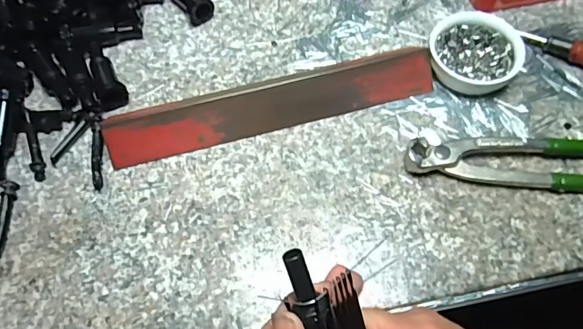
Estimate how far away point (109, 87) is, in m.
0.378
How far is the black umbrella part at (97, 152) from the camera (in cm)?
36.5
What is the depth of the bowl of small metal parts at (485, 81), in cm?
38.9
